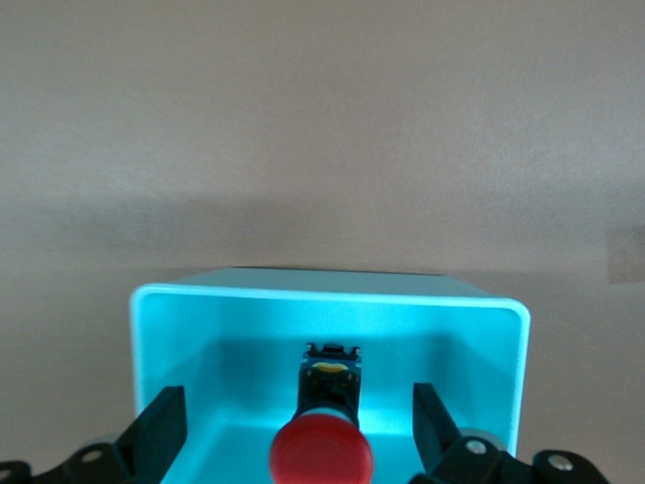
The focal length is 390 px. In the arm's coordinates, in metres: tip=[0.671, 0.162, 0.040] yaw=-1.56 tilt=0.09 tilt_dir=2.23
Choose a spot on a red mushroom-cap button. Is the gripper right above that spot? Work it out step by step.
Red mushroom-cap button: pixel (320, 455)
Where the gripper would land: (301, 394)
Offset right in the picture: about 0.011 m
Offset up in the picture: about -0.006 m
Picture right, in the arm's axes = (cos(yaw), sin(yaw)) = (cos(-1.56), sin(-1.56)) = (0.011, -1.000)
Picture up, in the arm's axes = (-sin(yaw), cos(yaw)) = (1.000, 0.011)
Move = offset right * picture right + offset up * picture up = 0.011 * (0.011, -1.000) + (-0.006) * (1.000, 0.011) = (-0.006, -0.011) m
Target = tip + move = (0.671, 0.162) + (-0.006, -0.011) = (0.665, 0.151) m
Distance to move = sqrt((-0.006)^2 + (-0.011)^2) = 0.013 m
Lined up (within 0.02 m)? 0.013 < 0.02, so yes
